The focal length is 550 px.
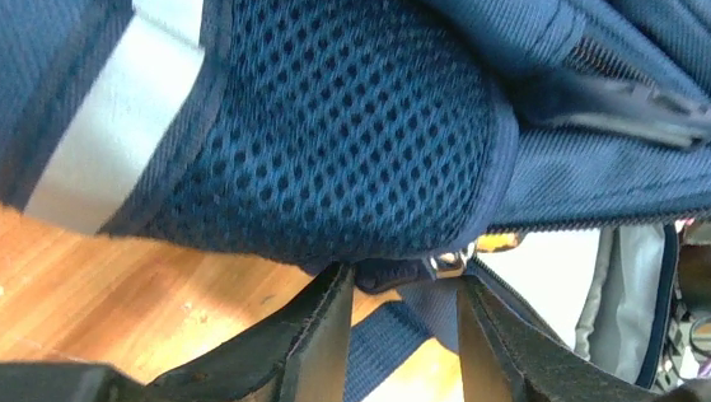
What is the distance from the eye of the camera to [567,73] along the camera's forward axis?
0.339ft

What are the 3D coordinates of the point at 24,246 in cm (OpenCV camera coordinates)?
(-10.2, 1.4, 17.8)

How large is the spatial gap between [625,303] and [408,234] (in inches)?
10.23

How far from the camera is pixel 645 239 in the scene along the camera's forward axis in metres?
0.32

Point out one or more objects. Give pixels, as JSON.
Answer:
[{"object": "metal zipper ring", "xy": [450, 263]}]

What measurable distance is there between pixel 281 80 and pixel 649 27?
8.9cm

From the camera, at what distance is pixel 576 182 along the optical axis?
112 mm

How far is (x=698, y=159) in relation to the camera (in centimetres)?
11.0

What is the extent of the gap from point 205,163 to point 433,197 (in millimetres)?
41

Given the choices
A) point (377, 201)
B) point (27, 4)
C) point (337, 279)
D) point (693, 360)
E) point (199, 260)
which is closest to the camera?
point (27, 4)

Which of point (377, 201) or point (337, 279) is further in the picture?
point (337, 279)

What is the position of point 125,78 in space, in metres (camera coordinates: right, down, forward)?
(-0.032, -0.017, 0.081)

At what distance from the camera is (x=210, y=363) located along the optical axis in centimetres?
8.3

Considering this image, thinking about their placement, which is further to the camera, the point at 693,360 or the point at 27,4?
the point at 693,360

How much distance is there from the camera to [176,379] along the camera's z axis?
72mm

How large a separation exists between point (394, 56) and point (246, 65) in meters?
0.03

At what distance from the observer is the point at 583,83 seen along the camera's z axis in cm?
10.1

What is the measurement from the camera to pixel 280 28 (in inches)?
3.79
